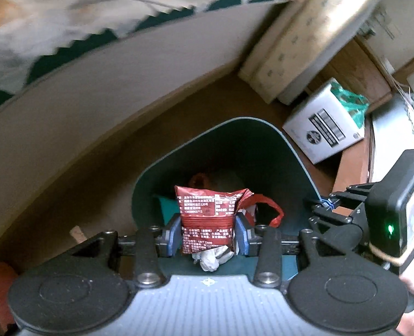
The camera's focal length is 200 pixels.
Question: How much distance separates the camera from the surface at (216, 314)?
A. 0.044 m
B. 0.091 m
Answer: A.

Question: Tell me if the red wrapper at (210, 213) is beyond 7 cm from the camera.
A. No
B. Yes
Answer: B.

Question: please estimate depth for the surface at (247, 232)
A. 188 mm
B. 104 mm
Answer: B.

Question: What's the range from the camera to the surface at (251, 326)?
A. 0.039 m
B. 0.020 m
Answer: A.

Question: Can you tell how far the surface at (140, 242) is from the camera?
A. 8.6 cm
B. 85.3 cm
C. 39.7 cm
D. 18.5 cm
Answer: A.

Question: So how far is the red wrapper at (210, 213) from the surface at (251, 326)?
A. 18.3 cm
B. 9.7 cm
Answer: B.

